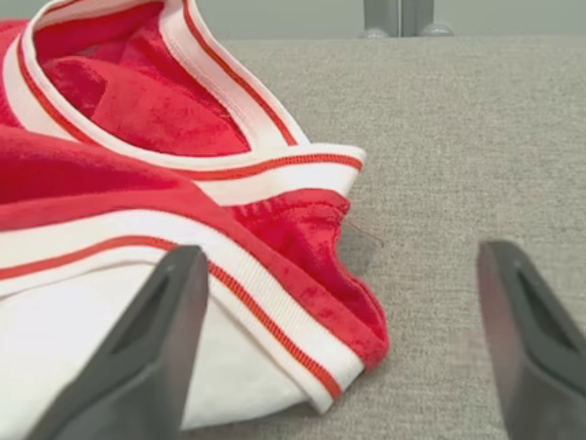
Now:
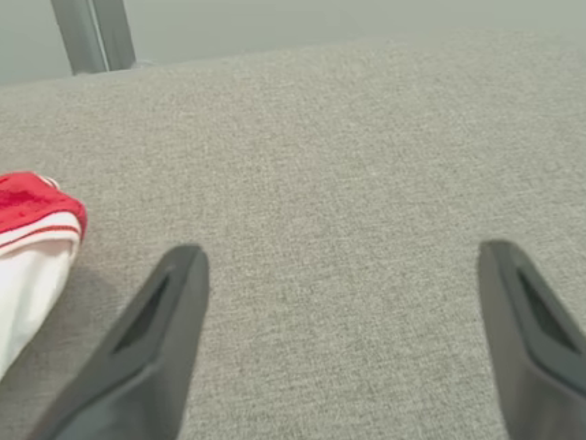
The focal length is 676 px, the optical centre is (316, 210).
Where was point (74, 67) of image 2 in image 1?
[368, 28]
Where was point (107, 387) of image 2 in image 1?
on the gripper
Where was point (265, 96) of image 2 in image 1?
out of view
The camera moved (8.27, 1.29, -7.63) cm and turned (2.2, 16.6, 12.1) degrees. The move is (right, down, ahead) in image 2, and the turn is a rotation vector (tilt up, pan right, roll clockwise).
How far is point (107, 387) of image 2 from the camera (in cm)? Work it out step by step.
In image 1: it moves with the camera, so can't triangulate
Depth ≈ 8.0 cm
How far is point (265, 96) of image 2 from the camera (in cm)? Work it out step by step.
In image 1: out of view, so can't triangulate
Depth ≈ 40.2 cm
